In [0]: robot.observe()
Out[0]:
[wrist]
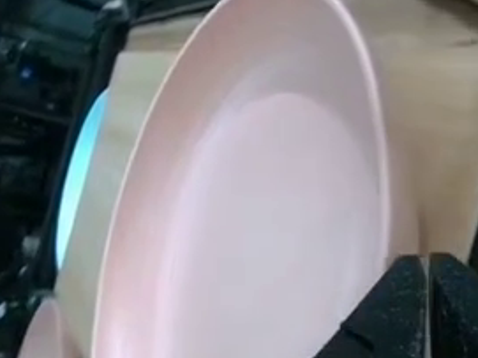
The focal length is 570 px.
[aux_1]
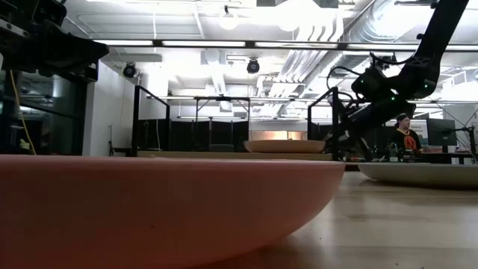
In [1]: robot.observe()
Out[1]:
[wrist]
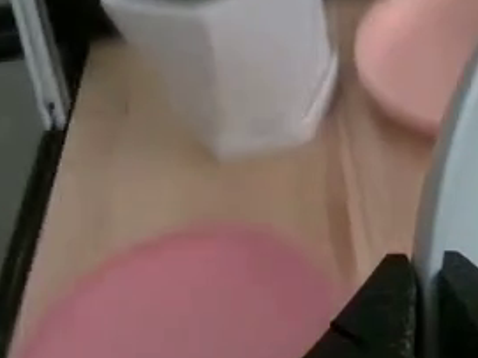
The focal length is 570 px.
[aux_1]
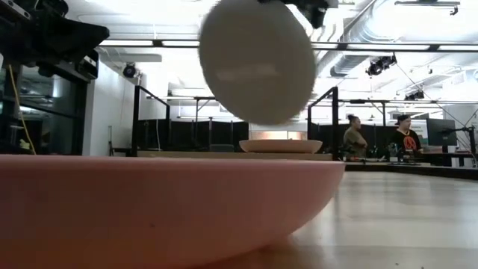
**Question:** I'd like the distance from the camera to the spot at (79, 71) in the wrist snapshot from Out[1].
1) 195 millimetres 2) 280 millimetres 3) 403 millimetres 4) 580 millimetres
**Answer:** 4

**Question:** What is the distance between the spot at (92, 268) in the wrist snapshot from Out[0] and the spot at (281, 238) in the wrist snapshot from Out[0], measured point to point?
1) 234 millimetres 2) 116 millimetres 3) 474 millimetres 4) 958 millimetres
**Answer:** 1

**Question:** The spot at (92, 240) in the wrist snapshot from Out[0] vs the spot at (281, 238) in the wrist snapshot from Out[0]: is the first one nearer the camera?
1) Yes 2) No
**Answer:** 2

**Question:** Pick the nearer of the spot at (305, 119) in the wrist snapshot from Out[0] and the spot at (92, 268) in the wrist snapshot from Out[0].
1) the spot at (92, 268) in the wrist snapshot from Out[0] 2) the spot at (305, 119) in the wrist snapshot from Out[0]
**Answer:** 2

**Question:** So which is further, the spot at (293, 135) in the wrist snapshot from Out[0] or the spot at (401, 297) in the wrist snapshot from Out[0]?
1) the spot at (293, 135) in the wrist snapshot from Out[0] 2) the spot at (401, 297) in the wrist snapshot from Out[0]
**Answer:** 1

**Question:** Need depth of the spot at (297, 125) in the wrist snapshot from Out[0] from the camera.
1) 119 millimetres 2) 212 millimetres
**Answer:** 2

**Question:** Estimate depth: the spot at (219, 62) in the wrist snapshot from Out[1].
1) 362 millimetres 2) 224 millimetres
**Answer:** 1

